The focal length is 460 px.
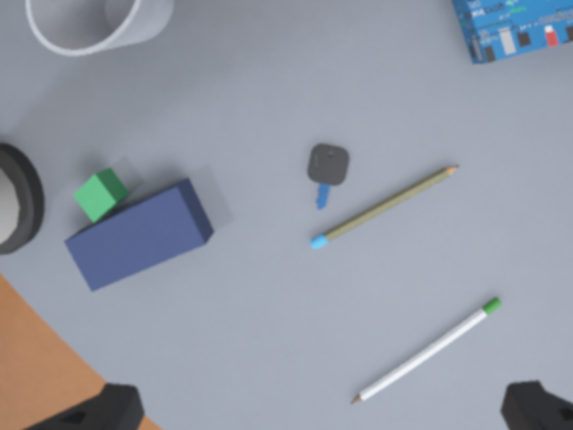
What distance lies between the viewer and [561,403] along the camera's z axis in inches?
2.99

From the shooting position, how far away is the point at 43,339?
1173 mm

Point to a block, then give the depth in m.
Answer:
[140, 235], 0.299 m

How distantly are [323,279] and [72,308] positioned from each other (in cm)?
21.5

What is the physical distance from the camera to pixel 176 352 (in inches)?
14.06

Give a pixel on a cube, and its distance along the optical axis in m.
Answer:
[101, 194], 0.296 m

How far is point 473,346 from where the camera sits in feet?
1.095

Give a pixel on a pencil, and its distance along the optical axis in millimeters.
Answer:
(383, 206), 300 millimeters

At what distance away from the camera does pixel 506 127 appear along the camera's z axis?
283mm

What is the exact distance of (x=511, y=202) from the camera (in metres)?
0.298

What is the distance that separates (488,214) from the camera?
302 mm

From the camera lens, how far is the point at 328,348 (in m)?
0.344

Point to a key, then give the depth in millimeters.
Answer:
(326, 170), 300 millimeters

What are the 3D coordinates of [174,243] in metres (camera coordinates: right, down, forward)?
(-0.075, 0.018, 0.298)

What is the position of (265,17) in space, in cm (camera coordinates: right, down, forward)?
(-1.5, -12.8, 27.8)
